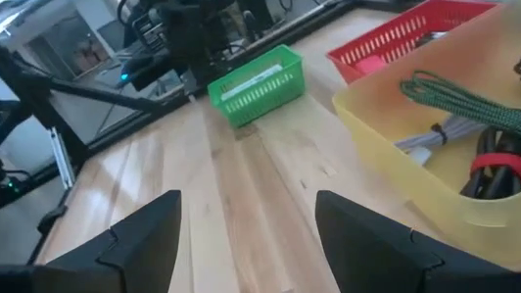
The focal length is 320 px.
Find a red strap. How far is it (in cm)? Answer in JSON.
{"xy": [494, 159], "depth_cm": 21.8}
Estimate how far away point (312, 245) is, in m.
0.272
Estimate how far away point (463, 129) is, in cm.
27.6
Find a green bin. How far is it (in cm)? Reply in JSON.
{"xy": [264, 84], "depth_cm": 47.6}
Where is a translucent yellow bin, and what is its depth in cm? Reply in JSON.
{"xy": [474, 56], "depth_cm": 31.4}
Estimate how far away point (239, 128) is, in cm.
51.0
